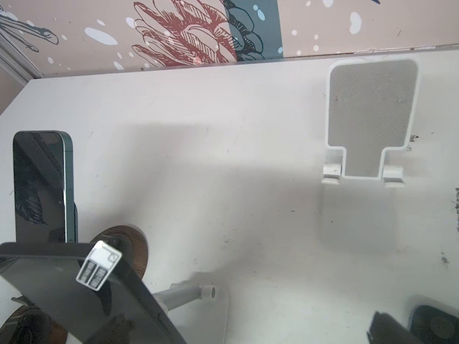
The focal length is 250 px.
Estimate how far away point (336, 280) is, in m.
0.23
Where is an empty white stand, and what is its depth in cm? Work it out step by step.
Position in the image: (371, 119)
Endpoints: (368, 180), (375, 57)
Apparent span = √((375 - 368)² + (180 - 57)²) = 123 px
Actual span ≈ 9.5 cm
Distance from the camera = focal length · actual span / apparent span = 250 · 9.5 / 123 = 19.3 cm
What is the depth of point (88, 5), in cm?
45.5
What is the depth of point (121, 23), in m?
0.47
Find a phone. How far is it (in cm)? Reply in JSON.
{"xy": [98, 303], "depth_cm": 11.9}
